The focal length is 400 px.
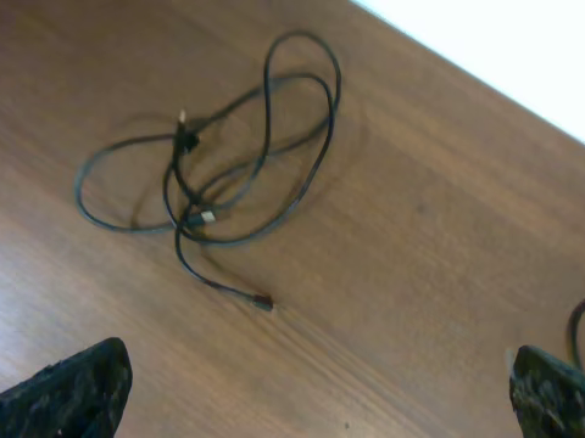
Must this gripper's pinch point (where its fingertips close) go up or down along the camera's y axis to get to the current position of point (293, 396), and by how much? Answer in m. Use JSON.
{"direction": "down", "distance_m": 0.151}

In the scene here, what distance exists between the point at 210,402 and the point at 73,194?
0.278 meters

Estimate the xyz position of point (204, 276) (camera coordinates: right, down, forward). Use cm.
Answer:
(-9.6, 6.4, 44.5)

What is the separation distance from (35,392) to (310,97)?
0.470 metres

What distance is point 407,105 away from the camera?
495 mm

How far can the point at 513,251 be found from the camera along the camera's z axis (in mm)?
448

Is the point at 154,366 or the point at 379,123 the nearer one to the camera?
the point at 154,366

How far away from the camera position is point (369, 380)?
41.7 cm

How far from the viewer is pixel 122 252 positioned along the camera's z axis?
452 millimetres

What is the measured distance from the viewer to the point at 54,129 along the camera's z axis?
48.9 cm

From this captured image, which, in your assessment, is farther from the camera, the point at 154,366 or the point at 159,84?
the point at 159,84

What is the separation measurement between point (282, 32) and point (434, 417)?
19.65 inches

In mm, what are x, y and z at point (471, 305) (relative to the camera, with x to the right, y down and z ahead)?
(203, 99, 433)

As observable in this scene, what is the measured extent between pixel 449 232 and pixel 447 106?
0.549ft

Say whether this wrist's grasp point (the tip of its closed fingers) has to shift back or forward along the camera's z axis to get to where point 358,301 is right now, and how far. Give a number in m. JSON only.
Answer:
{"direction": "forward", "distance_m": 0.342}

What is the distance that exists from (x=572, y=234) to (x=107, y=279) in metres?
0.541

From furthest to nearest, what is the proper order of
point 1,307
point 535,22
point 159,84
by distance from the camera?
point 159,84 → point 1,307 → point 535,22

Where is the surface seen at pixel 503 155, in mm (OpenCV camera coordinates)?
(267, -81, 477)

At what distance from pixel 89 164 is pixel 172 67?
6.16 inches

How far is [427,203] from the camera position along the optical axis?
46.3 cm

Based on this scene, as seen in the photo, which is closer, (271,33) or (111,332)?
(111,332)

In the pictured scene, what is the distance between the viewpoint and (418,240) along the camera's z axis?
45.3 cm

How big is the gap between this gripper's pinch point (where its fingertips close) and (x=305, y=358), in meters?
0.348

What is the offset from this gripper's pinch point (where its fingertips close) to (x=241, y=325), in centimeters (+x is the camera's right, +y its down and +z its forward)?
(-6.1, 8.0, 33.8)

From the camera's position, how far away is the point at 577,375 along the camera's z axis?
0.232 feet

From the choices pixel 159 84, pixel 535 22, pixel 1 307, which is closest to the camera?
pixel 535 22

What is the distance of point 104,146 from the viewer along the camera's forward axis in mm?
483
